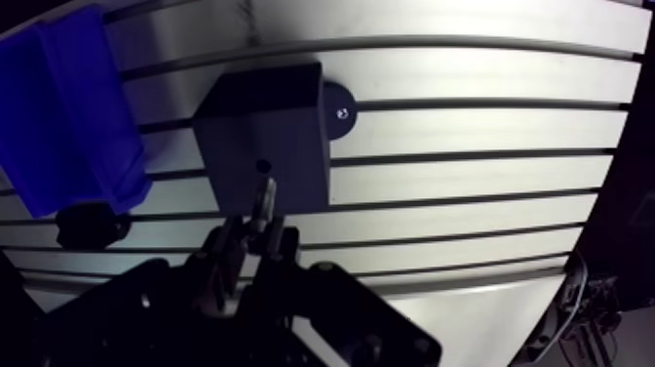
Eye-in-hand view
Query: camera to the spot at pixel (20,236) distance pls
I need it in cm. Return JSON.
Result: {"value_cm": 38.5}
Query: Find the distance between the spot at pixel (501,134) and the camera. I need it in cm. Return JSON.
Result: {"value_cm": 28.3}
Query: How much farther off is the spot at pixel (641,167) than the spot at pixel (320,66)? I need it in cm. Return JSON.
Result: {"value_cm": 119.9}
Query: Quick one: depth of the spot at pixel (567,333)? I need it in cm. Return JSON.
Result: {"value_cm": 195.3}
